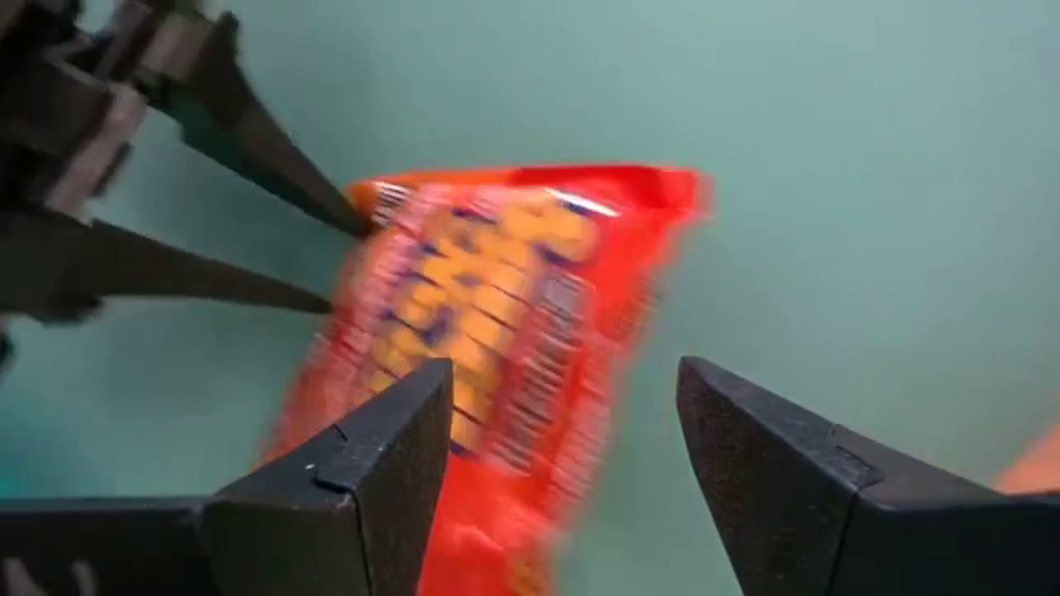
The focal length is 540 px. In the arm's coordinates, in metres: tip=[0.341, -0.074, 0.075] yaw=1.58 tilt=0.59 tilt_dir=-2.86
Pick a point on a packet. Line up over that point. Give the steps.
Packet: pixel (482, 315)
Spot straight below the gripper: (589, 394)
Error right in the picture ≈ -0.029 m
Error up in the picture ≈ 0.021 m
Picture right, in the arm's axes = (cos(yaw), sin(yaw)) = (cos(1.58), sin(1.58)) = (-0.009, 1.000)
Picture up, in the arm's axes = (-sin(yaw), cos(yaw)) = (-1.000, -0.009)
Move = error right × picture right + error up × picture up = -0.029 × (-0.009, 1.000) + 0.021 × (-1.000, -0.009) = (-0.021, -0.029) m
Goal = tip + move = (0.341, -0.074) + (-0.021, -0.029) = (0.320, -0.103) m
Distance to move = √((-0.021)² + (-0.029)²) = 0.036 m
Lined up to begin with (within 0.02 m)? 0.036 ≥ 0.02, so no
